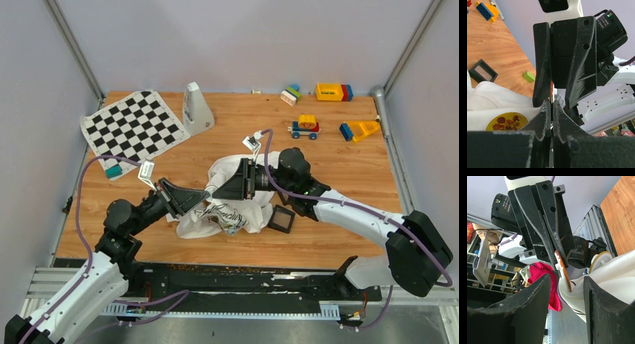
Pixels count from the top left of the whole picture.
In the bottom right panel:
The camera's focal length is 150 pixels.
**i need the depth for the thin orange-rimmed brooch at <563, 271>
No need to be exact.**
6 in

